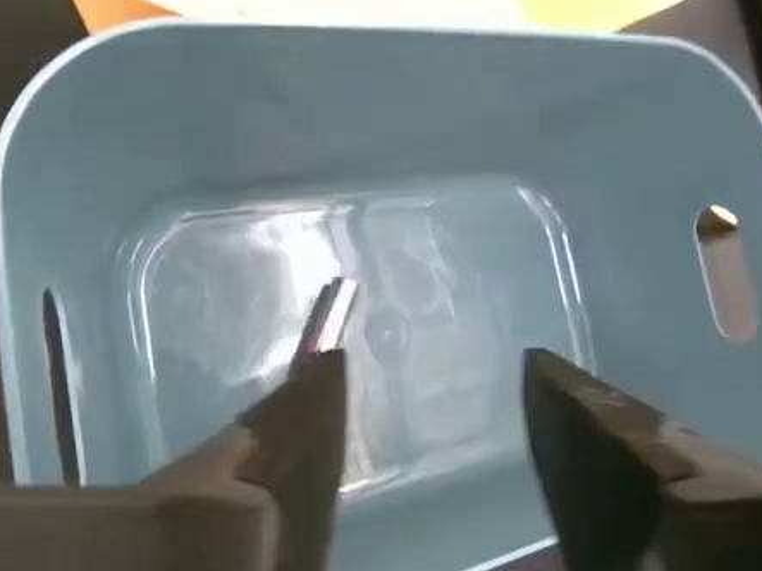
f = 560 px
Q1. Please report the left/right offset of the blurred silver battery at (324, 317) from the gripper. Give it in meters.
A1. I'd say 0.034 meters to the left.

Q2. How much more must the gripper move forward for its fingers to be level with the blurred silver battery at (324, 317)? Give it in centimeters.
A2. Around 15.7 centimeters forward.

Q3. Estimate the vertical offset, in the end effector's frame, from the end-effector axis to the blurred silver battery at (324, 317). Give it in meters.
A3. Move the gripper 0.059 meters down.

